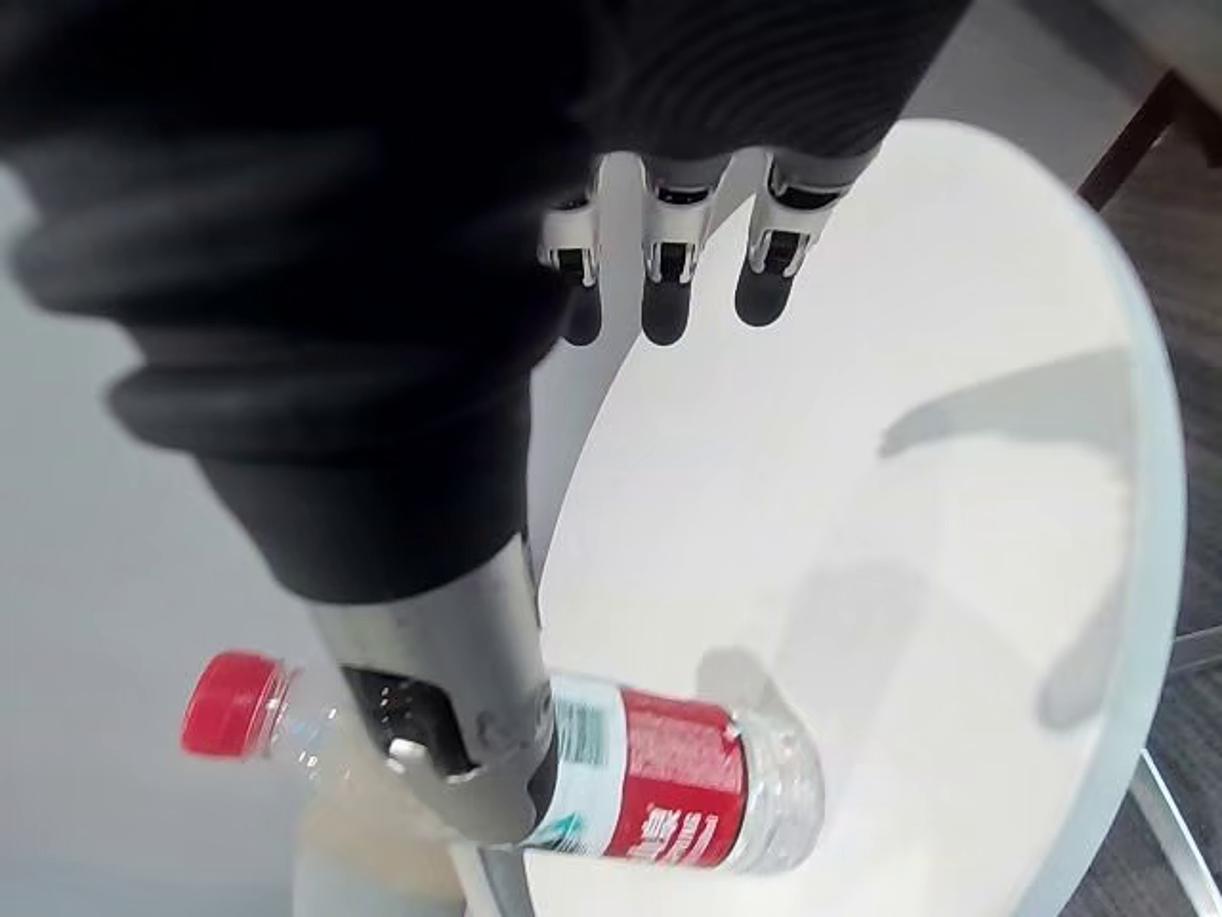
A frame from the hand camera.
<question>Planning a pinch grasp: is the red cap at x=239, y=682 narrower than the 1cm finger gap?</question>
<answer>no</answer>
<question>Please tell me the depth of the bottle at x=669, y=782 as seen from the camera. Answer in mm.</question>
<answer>Roughly 208mm.</answer>
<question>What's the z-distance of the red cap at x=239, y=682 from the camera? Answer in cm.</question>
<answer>Depth: 19.3cm.</answer>
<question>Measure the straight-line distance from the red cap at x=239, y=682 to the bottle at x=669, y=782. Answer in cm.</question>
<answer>About 15.2cm, straight-line.</answer>
